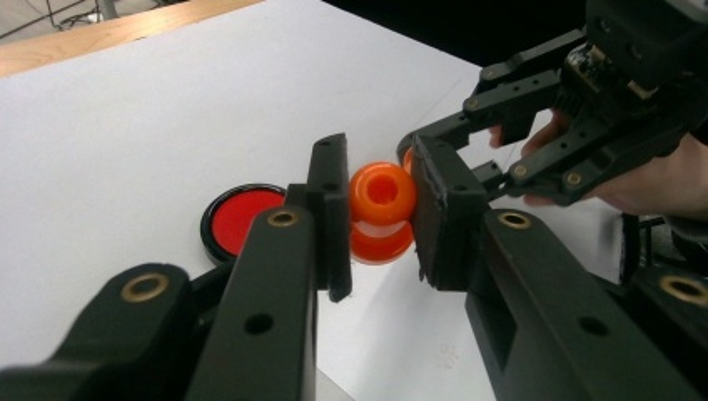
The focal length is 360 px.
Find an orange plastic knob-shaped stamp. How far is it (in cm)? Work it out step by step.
Pixel: (381, 187)
Edge pixels: (382, 162), (382, 263)
Apparent size = 263 - 162 = 101 px
Real size ≈ 2.9 cm
Distance = focal length × real size / apparent size = 360 × 2.9 / 101 = 10.3 cm
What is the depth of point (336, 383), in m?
0.18
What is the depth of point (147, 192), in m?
0.24
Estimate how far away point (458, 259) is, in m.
0.08
